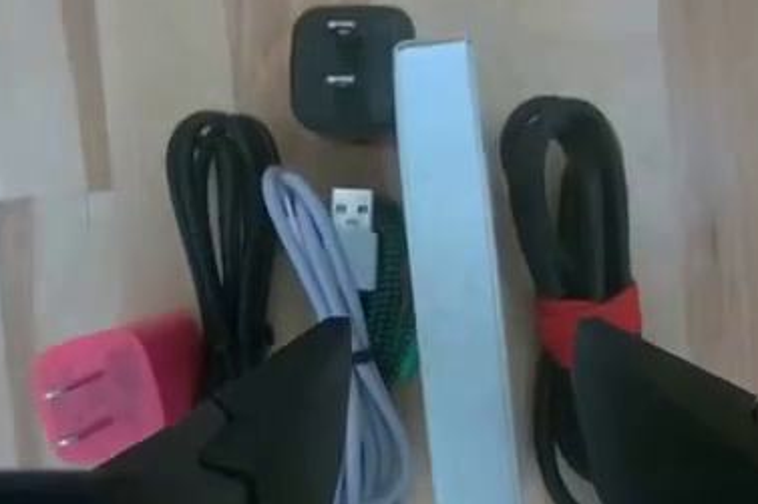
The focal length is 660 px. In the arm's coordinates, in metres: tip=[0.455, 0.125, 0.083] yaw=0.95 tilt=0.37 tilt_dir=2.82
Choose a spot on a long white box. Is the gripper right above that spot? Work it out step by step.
Long white box: at (465, 346)
Spot straight below the gripper: (466, 328)
Gap right in the image ≈ 0.000 m
Gap up in the image ≈ -0.003 m
Image right, in the arm's axes = (cos(yaw), sin(yaw)) = (cos(0.95), sin(0.95)) = (0.582, 0.813)
Image up, in the arm's axes = (-sin(yaw), cos(yaw)) = (-0.813, 0.582)
Move = gap right × image right + gap up × image up = 0.000 × (0.582, 0.813) + (-0.003) × (-0.813, 0.582) = (0.002, -0.002) m
New position = tip + move = (0.455, 0.125) + (0.002, -0.002) = (0.457, 0.123) m
Distance to move = √(0.002² + (-0.002)²) = 0.003 m
Lined up (within 0.02 m)? 0.003 < 0.02, so yes
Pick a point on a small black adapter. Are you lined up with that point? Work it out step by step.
Small black adapter: at (352, 69)
Spot straight below the gripper: (466, 328)
Gap right in the image ≈ -0.030 m
Gap up in the image ≈ 0.060 m
Image right, in the arm's axes = (cos(yaw), sin(yaw)) = (cos(0.95), sin(0.95)) = (0.582, 0.813)
Image up, in the arm's axes = (-sin(yaw), cos(yaw)) = (-0.813, 0.582)
Move = gap right × image right + gap up × image up = -0.030 × (0.582, 0.813) + 0.060 × (-0.813, 0.582) = (-0.066, 0.011) m
New position = tip + move = (0.455, 0.125) + (-0.066, 0.011) = (0.389, 0.136) m
Distance to move = √((-0.066)² + 0.011²) = 0.067 m
Lined up (within 0.02 m)? 0.067 ≥ 0.02, so no
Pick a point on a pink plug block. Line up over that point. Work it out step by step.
Pink plug block: at (117, 390)
Spot straight below the gripper: (466, 328)
Gap right in the image ≈ -0.094 m
Gap up in the image ≈ -0.025 m
Image right, in the arm's axes = (cos(yaw), sin(yaw)) = (cos(0.95), sin(0.95)) = (0.582, 0.813)
Image up, in the arm's axes = (-sin(yaw), cos(yaw)) = (-0.813, 0.582)
Move = gap right × image right + gap up × image up = -0.094 × (0.582, 0.813) + (-0.025) × (-0.813, 0.582) = (-0.034, -0.091) m
New position = tip + move = (0.455, 0.125) + (-0.034, -0.091) = (0.421, 0.034) m
Distance to move = √((-0.034)² + (-0.091)²) = 0.097 m
Lined up before the move (within 0.02 m)? 0.097 ≥ 0.02, so no
